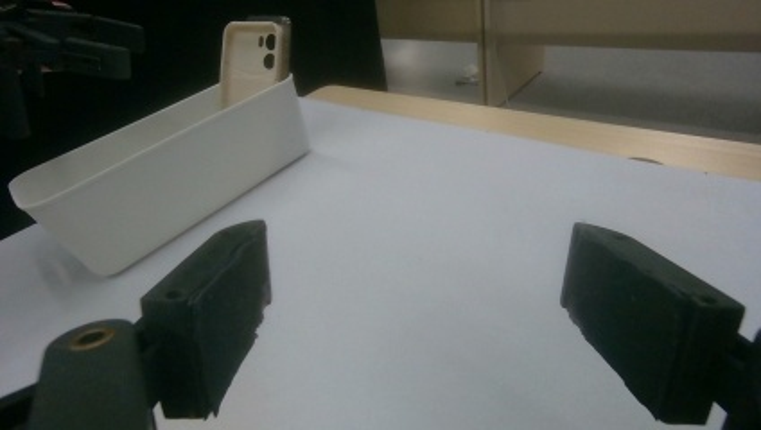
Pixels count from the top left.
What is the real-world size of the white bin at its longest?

Probably 26 cm.

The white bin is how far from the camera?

About 34 cm from the camera.

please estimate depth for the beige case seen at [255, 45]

The depth is 46 cm.

